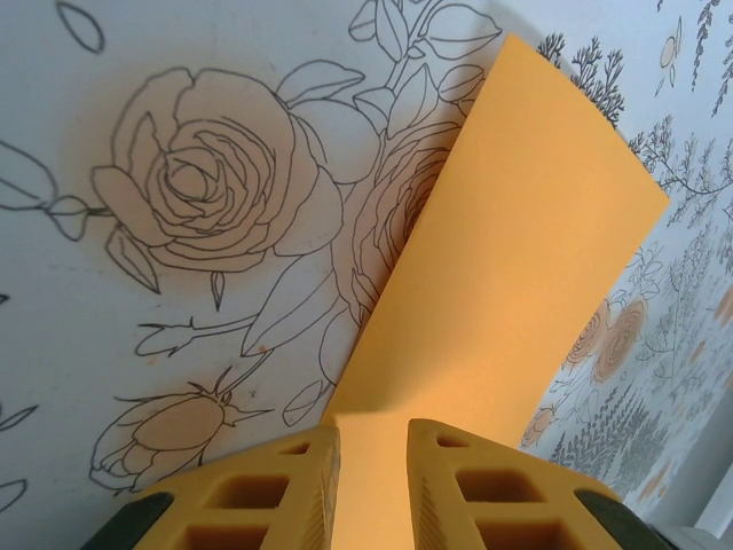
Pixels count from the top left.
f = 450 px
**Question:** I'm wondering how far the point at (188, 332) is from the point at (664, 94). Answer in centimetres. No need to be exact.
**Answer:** 14

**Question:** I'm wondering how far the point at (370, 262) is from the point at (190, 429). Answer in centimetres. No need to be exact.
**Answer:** 4

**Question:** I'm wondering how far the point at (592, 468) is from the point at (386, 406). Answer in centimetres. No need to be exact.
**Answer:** 21

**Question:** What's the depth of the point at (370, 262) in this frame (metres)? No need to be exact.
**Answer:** 0.08

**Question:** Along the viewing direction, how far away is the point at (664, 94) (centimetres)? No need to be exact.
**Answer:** 13

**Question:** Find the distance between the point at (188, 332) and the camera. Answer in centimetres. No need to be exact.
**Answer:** 6

